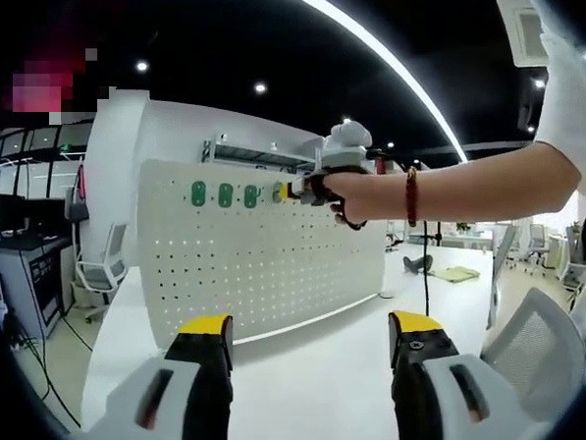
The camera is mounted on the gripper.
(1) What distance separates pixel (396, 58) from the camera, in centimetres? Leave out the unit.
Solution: 135.7
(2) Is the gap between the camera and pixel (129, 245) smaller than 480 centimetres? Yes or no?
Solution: Yes.
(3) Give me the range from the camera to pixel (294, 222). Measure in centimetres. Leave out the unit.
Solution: 46.1
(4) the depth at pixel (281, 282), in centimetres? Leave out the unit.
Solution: 44.7
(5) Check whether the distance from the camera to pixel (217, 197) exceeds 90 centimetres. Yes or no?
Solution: No.
